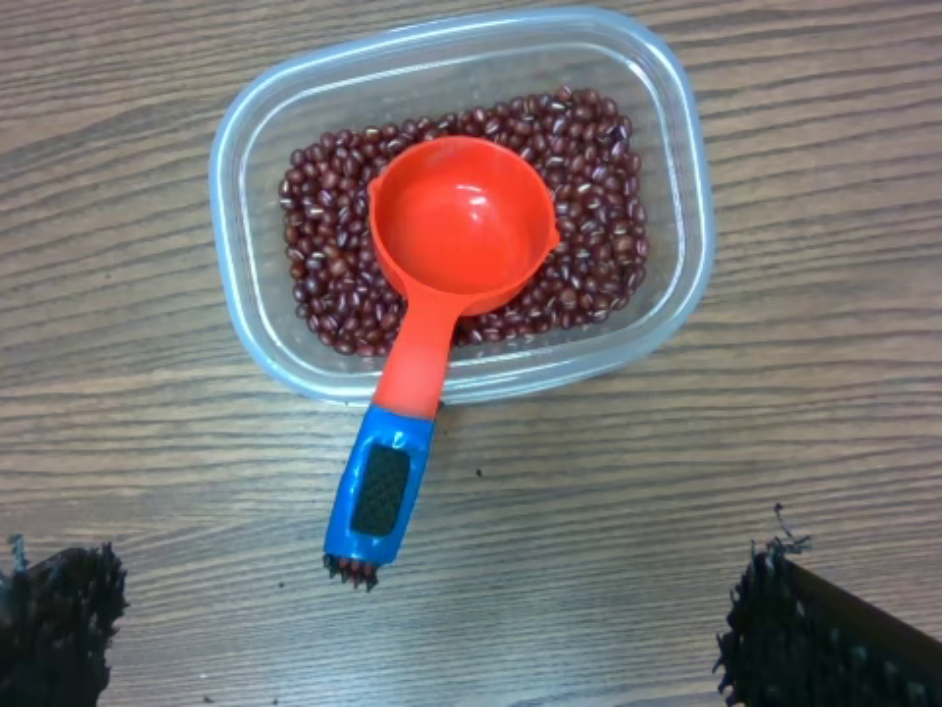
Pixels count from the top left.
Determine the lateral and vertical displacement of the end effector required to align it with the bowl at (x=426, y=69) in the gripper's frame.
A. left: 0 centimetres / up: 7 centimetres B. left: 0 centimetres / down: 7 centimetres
A
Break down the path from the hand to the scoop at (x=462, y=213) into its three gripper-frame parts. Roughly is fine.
Right: 1 centimetre / up: 2 centimetres / forward: 17 centimetres.
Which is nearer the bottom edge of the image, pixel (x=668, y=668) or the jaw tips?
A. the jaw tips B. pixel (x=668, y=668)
B
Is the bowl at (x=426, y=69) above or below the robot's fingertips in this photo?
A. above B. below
A
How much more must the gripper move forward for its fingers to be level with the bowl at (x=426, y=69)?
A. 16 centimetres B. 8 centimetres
A
